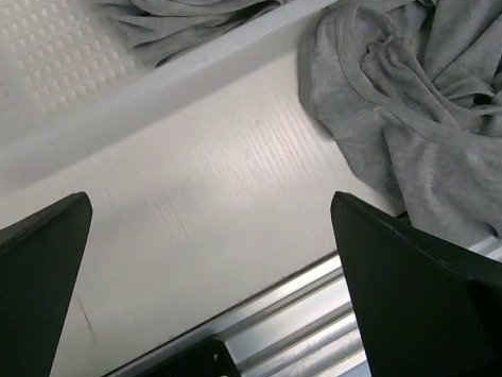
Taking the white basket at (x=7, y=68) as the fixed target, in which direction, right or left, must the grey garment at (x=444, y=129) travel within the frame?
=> Left
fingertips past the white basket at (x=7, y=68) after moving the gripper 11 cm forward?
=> No
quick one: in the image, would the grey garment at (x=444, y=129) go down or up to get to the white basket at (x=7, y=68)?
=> Up
